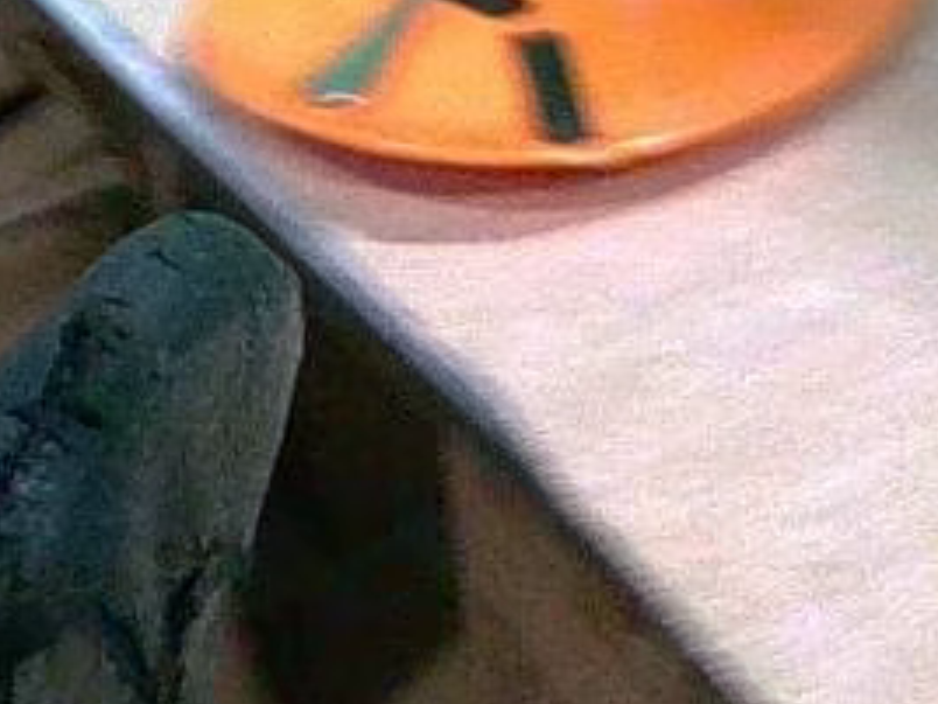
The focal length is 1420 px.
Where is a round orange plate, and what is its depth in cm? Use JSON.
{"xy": [617, 75], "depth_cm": 39.2}
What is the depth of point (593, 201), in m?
0.347
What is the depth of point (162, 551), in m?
0.073
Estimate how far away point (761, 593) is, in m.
0.238
